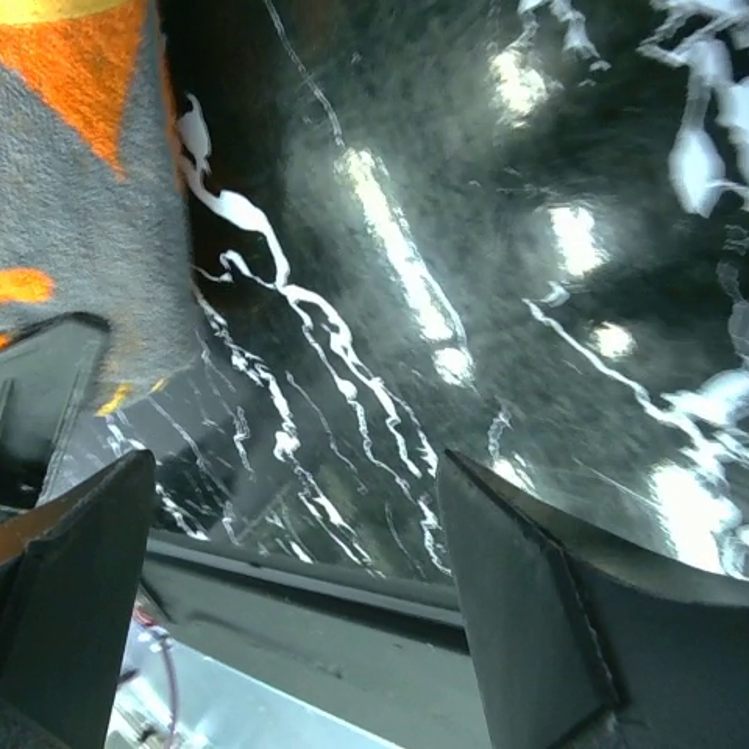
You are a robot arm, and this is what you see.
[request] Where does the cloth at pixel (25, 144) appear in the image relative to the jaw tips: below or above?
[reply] above
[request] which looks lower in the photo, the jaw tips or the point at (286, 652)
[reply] the point at (286, 652)
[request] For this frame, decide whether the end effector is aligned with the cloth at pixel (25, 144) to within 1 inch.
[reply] nope
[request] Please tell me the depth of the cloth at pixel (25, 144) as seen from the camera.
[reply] 6.0 inches
